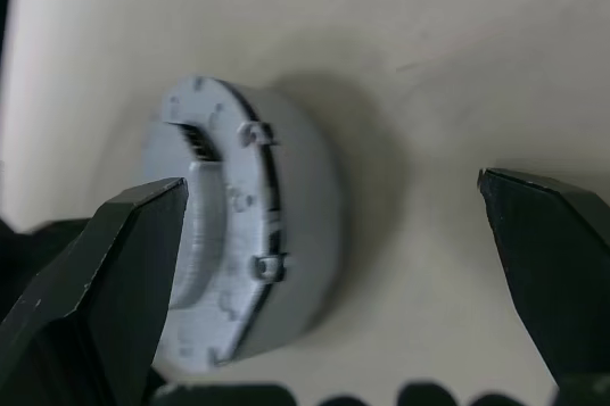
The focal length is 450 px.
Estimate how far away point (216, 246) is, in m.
0.116
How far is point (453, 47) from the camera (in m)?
0.109
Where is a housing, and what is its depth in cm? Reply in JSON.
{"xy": [254, 230], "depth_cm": 11.0}
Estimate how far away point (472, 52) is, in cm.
10.6
